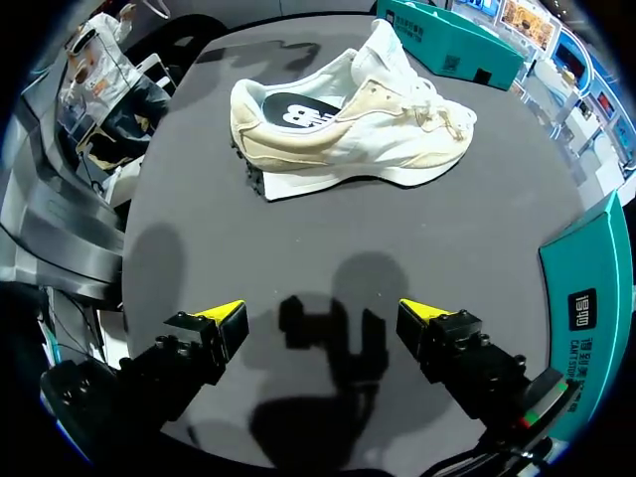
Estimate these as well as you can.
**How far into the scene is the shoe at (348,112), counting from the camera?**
14.2cm.

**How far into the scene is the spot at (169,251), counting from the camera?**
21.3cm.

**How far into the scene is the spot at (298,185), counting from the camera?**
21.3cm.

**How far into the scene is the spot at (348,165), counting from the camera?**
19.9cm.

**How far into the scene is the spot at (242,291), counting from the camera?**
19.4cm.

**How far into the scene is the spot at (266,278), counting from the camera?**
19.8cm.

